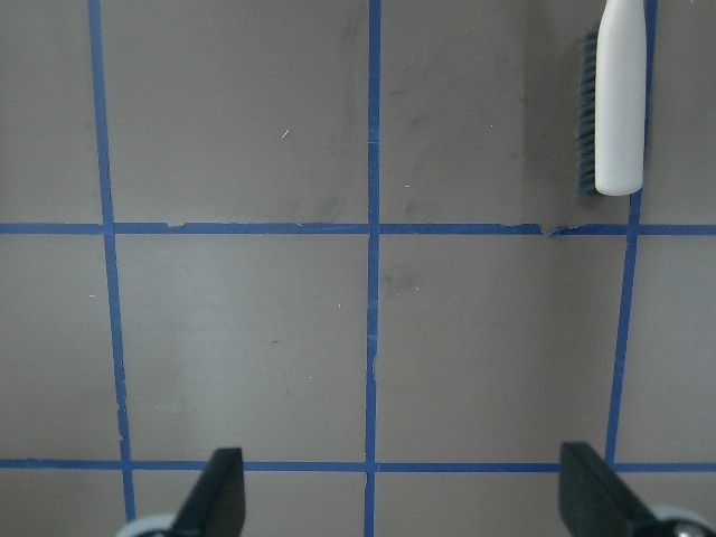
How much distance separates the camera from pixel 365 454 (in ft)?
1.707

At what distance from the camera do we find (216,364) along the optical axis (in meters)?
0.504

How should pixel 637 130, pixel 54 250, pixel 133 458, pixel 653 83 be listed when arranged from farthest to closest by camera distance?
pixel 133 458
pixel 54 250
pixel 653 83
pixel 637 130

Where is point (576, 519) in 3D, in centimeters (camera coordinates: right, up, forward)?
(5.6, -6.5, 13.4)

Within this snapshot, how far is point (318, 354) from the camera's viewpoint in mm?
501

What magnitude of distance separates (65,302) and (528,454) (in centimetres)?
47.6

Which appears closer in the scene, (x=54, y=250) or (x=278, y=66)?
(x=278, y=66)

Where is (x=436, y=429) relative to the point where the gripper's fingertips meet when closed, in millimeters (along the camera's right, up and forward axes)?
(64, -99, 354)

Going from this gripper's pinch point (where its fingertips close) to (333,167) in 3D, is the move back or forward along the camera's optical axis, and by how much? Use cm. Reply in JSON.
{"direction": "forward", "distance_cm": 30.7}

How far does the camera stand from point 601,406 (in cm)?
50.7

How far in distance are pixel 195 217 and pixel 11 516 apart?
378mm

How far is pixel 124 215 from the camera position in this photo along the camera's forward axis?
47.9 cm

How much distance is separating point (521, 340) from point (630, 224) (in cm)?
14.5

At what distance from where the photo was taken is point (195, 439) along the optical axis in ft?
1.705

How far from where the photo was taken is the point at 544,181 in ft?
1.534

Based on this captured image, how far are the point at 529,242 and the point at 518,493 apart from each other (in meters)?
0.257

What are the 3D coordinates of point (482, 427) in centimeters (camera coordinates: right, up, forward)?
(12.2, -15.6, 51.3)

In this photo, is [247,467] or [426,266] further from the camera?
[247,467]

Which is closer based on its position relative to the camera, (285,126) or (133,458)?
(285,126)

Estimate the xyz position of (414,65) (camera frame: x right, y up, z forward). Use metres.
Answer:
(0.048, 0.178, 0.451)

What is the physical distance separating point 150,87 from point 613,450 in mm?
557

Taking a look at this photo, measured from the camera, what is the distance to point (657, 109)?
17.89 inches

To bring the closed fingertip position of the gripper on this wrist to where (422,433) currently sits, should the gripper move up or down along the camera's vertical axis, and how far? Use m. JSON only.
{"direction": "down", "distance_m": 0.104}

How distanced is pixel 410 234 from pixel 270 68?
0.627 feet

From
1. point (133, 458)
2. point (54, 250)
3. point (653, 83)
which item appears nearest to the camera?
point (653, 83)

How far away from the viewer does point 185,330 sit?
1.635 ft

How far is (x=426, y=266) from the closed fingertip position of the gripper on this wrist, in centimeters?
33.3
